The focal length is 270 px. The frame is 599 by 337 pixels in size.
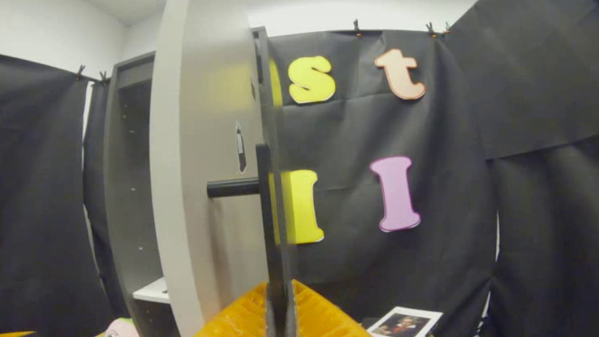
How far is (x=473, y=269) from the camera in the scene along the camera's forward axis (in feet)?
2.46

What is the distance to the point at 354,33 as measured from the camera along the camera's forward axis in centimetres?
97.6

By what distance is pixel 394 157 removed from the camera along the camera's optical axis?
0.86 meters

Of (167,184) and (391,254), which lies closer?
(167,184)

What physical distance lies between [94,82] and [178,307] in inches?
52.11

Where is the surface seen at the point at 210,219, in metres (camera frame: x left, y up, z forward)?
(0.045, -0.030, 0.126)

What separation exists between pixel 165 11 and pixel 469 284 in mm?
1129

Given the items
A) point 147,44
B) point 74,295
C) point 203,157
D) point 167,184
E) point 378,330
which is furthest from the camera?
point 147,44

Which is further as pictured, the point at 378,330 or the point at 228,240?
the point at 378,330

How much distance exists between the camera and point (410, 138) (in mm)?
863

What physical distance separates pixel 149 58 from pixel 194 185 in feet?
1.38

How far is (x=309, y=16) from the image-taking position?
42.76 inches

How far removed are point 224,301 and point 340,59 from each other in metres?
1.05

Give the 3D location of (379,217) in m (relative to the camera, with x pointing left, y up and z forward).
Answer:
(-0.273, -0.184, 0.840)

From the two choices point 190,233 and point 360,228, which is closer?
point 190,233

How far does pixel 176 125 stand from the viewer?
0.325ft

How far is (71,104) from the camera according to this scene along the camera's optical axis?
0.78 m

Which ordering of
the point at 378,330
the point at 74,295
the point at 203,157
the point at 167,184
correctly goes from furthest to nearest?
the point at 74,295
the point at 378,330
the point at 203,157
the point at 167,184

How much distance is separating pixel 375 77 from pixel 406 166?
40.0 cm

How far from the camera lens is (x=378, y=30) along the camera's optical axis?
3.127ft

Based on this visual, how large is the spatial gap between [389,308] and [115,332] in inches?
35.24

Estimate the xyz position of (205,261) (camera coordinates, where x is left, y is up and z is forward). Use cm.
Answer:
(4.3, -4.9, 10.9)

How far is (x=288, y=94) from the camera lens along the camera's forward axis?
0.97 meters
